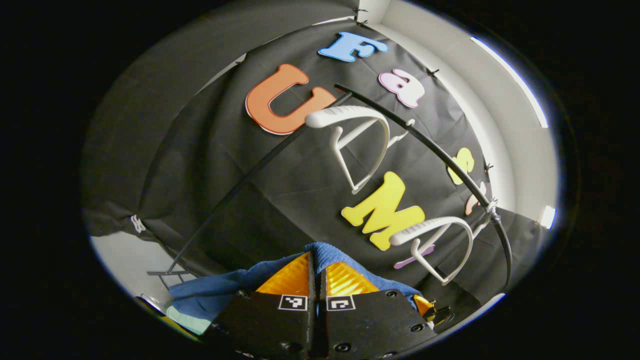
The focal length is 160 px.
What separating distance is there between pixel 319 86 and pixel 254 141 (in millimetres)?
328

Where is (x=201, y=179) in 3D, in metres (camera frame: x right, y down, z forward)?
(-0.481, -0.017, 0.535)

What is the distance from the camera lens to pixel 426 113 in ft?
1.747

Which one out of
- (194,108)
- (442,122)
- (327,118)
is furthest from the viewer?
(442,122)

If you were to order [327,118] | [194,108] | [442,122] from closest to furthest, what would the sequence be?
[327,118] < [194,108] < [442,122]

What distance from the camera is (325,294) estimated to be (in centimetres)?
6.9

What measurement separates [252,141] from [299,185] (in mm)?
246

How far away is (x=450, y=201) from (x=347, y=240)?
58.6 centimetres

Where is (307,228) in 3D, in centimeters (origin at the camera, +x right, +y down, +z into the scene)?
(-3.9, 19.4, 58.1)

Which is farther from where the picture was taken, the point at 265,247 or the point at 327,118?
the point at 265,247

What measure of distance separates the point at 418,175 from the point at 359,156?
0.283 metres

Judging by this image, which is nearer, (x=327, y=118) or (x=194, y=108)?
(x=327, y=118)

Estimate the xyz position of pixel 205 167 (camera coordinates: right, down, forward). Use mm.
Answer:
(-451, -69, 522)

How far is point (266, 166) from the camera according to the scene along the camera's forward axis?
515mm

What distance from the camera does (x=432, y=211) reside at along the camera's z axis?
2.006ft

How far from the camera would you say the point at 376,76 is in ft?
1.597

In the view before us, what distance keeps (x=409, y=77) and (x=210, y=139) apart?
3.008 ft

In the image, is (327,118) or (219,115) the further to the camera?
(219,115)

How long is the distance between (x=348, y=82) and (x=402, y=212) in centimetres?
61.7

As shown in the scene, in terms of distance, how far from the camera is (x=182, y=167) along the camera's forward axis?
50.9 cm

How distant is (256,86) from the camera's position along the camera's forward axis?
45.7 cm

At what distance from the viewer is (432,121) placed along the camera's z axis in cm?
54.2

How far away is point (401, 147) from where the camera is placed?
1.782ft
